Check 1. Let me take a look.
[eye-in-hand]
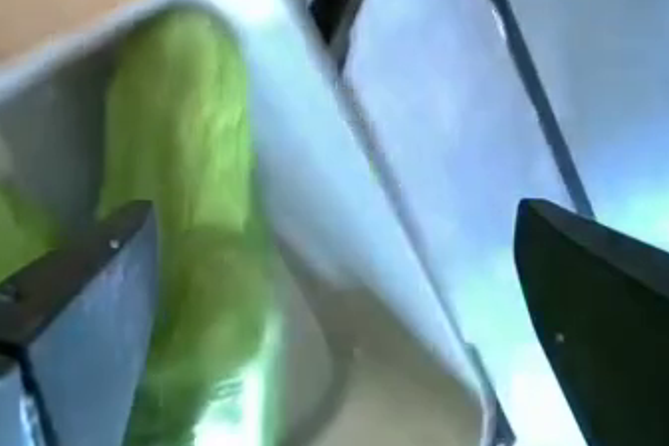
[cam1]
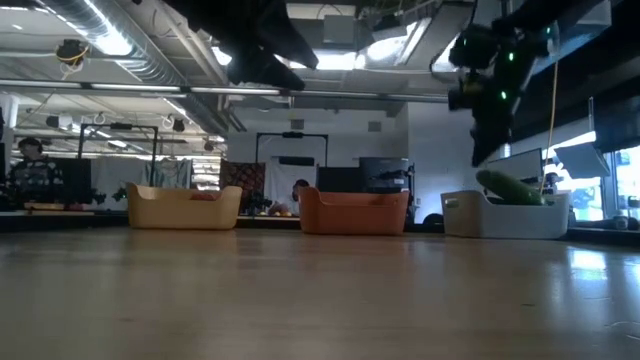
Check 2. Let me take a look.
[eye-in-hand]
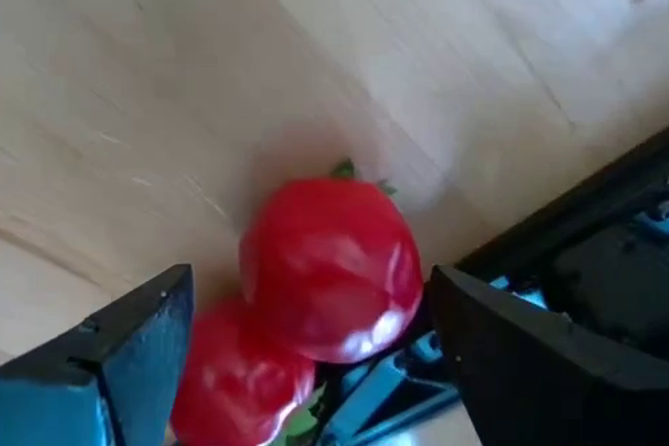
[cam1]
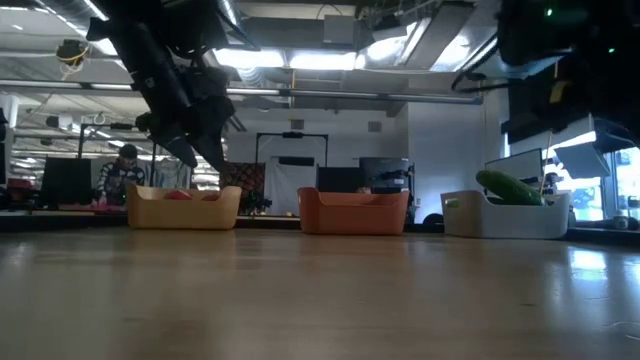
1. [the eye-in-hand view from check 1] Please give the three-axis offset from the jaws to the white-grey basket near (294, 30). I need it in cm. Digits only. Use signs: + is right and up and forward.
[-0.4, +1.5, +9.6]
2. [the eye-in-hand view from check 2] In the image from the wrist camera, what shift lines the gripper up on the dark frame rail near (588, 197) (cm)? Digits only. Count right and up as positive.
[+10.9, +0.1]
